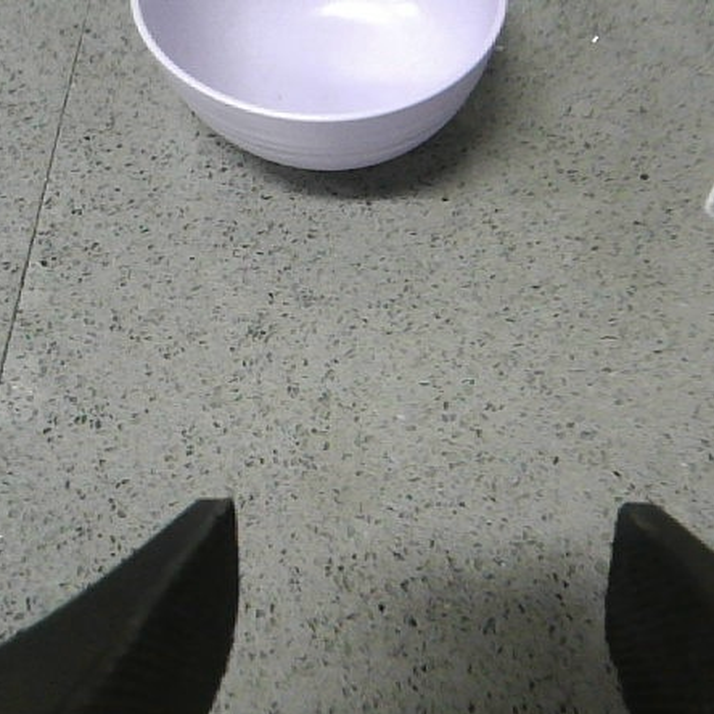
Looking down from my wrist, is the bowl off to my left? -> Yes
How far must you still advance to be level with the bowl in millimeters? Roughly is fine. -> About 251 millimeters
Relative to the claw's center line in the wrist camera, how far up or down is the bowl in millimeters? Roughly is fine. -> Up: 58 millimeters
